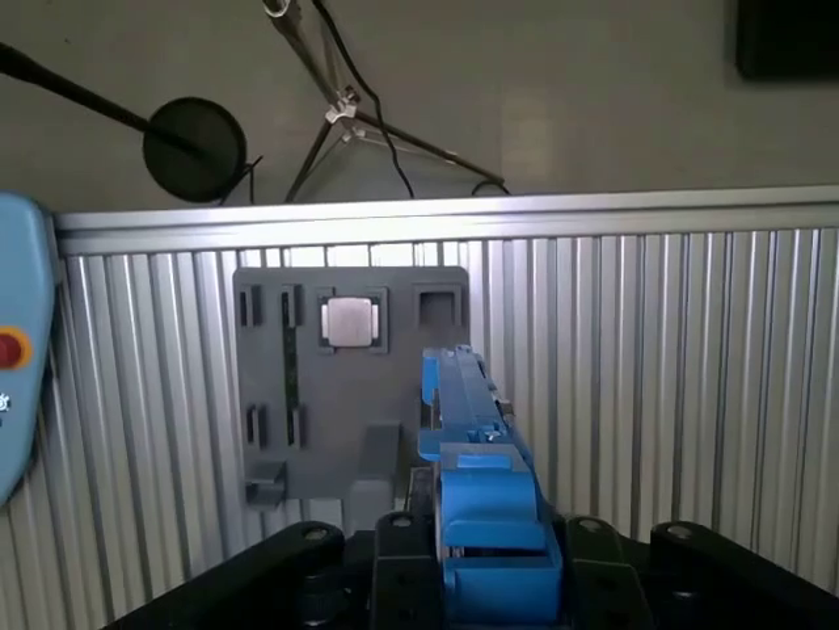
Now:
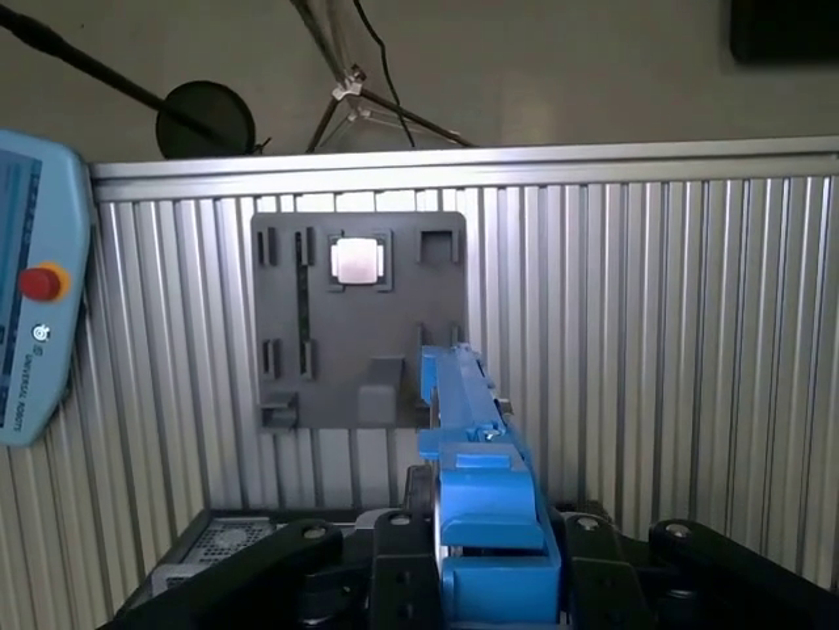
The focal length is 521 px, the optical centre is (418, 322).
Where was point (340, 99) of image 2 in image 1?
[333, 121]
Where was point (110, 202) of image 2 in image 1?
[79, 256]
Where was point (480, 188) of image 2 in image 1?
[484, 240]
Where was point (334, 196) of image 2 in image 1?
[325, 249]
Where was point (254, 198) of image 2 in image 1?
[237, 252]
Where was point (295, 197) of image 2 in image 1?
[282, 250]
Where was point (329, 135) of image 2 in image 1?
[323, 156]
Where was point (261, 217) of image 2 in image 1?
[244, 272]
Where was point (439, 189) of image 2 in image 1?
[439, 242]
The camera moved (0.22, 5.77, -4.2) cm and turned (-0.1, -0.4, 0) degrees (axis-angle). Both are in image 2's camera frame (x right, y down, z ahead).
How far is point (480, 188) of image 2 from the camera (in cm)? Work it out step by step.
Match in image 1: (484, 240)
Lens distortion: small
Without the rotation = (484, 240) rotated by (0.1, 0.4, 0) degrees = (488, 239)
Parallax in y = 239 − 188 = 51 px
Pixels from centre = 239 − 322 = -83 px
Depth = (focal length × move down − pixels from centre × move ahead) ÷ parallax = (521 × 5.77 − (-83) × (-4.2)) ÷ 51 = (3006.17 − 348.6) ÷ 51 = 2657.57 ÷ 51 = 52.1 cm
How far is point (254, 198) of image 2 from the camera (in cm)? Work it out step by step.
Match in image 1: (237, 252)
Lens distortion: small
Without the rotation = (237, 252) rotated by (0.1, 0.4, 0) degrees = (241, 251)
Parallax in y = 251 − 198 = 53 px
Pixels from centre = 251 − 322 = -71 px
Depth = (focal length × move down − pixels from centre × move ahead) ÷ parallax = (521 × 5.77 − (-71) × (-4.2)) ÷ 53 = (3006.17 − 298.2) ÷ 53 = 2707.97 ÷ 53 = 51.1 cm
